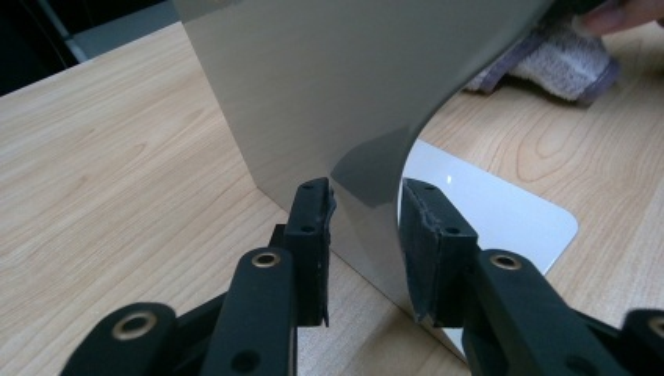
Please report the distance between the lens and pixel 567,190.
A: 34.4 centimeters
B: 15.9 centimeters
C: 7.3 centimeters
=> B
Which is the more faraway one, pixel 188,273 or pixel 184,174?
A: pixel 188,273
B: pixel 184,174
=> B
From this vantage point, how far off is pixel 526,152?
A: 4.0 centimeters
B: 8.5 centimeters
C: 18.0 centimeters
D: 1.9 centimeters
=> C
